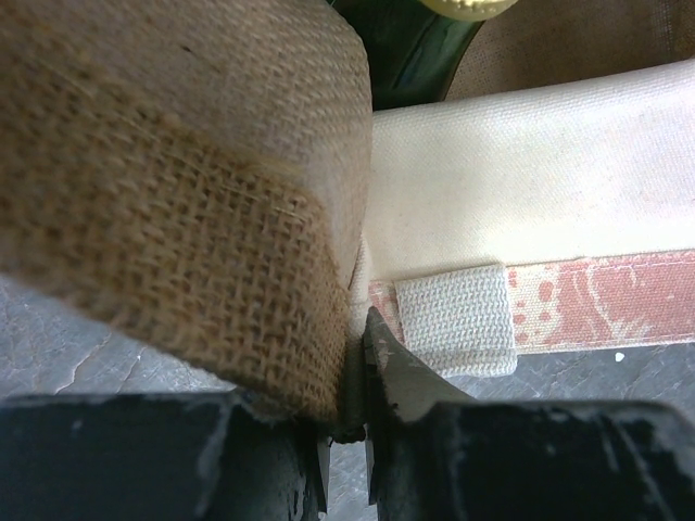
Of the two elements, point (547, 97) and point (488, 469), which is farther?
point (547, 97)

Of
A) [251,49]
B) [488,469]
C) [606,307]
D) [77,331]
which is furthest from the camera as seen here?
[77,331]

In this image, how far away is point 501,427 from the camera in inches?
1.26

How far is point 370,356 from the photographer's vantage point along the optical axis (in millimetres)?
100

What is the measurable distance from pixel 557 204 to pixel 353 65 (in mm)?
79

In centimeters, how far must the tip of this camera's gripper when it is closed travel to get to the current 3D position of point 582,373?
20.4

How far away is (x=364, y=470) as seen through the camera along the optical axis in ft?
0.803

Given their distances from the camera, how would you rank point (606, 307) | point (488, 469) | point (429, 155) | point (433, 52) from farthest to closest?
point (606, 307)
point (429, 155)
point (433, 52)
point (488, 469)

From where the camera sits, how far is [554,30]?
0.477ft

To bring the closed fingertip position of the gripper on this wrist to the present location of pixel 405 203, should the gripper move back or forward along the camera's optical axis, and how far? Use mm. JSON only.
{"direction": "back", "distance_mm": 19}

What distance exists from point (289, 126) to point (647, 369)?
1.044 ft

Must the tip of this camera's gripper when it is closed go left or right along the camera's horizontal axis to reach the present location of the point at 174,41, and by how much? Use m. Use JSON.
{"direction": "left", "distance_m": 0.022}

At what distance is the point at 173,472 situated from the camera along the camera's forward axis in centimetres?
3.0

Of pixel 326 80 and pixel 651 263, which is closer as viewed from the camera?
pixel 326 80

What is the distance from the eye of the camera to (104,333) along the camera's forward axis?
8.66 inches

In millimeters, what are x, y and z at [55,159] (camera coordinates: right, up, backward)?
(-29, 10, -41)

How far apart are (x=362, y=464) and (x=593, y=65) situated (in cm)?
22.5

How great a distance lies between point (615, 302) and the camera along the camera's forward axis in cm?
13.8

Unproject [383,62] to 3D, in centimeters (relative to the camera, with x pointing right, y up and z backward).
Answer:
(0.7, 4.7, -10.0)

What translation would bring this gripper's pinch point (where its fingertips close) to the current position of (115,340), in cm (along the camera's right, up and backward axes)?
(-12.3, -2.3, -7.2)

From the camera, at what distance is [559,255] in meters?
0.139

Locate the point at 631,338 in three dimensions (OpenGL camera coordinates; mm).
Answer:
(91, -26, -137)

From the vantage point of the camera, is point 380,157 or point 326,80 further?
point 380,157

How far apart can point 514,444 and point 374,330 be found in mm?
87

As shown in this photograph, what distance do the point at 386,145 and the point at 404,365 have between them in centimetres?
6.0

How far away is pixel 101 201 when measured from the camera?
0.043 meters

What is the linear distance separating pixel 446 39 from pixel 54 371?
0.782 ft
